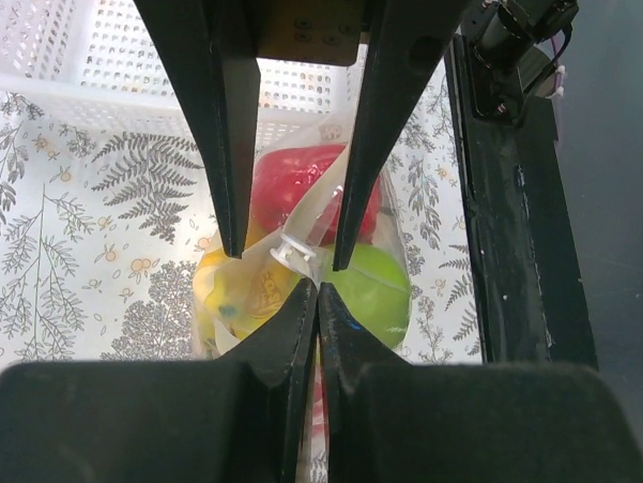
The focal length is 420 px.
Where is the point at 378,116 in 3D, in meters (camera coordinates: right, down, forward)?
(0.015, -0.034, 0.113)

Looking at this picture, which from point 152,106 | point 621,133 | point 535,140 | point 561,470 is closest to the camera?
point 561,470

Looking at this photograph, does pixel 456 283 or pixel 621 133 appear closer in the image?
pixel 456 283

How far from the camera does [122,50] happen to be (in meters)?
0.439

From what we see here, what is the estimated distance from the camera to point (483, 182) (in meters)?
0.476

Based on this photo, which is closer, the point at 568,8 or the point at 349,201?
the point at 349,201

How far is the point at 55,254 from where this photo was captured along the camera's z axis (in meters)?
0.357

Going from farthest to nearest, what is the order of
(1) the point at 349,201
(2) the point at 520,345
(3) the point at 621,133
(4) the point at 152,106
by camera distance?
(3) the point at 621,133 > (2) the point at 520,345 > (4) the point at 152,106 > (1) the point at 349,201

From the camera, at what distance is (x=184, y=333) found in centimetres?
35.7

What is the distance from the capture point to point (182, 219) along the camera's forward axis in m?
0.390

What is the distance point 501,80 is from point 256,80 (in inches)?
18.69

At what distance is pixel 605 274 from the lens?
18.46 inches

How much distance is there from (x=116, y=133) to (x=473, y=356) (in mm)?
408

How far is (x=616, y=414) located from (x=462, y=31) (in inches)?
23.93

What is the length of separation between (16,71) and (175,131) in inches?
6.79

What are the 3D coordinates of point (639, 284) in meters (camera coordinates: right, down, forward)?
(0.364, 0.049, 0.475)

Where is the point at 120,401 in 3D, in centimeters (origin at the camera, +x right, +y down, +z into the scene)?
(-1.5, 1.2, 3.2)

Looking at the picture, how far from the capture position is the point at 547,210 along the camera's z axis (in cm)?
48.1

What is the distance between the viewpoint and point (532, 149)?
0.508 metres

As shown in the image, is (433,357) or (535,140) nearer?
(433,357)

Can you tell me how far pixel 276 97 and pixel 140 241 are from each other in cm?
20.8

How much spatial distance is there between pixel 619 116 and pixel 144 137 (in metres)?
0.603

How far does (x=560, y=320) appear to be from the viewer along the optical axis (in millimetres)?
436
